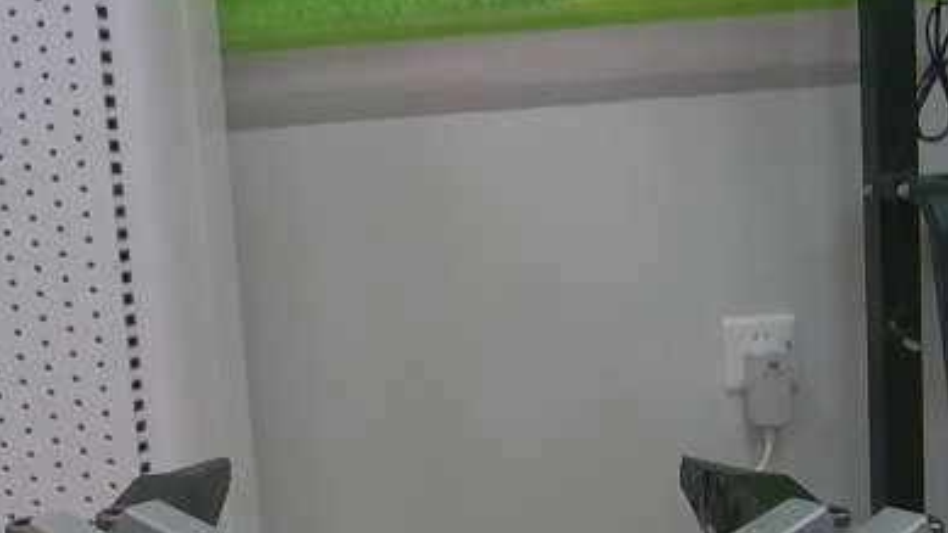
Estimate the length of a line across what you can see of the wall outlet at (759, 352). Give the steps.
Real size ≈ 7.7 cm
Opposite edges: (722, 352), (793, 352)
Size in pixels = 793 - 722 = 71 px
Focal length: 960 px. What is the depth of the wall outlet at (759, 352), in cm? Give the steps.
Distance = focal length · real size / size in pixels = 960 · 7.7 / 71 = 104.1 cm
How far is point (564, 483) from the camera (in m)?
1.101
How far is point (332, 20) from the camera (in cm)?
104.9
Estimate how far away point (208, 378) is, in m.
0.695
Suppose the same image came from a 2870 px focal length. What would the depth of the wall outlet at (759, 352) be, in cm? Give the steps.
Distance = focal length · real size / size in pixels = 2870 · 7.7 / 71 = 311.3 cm
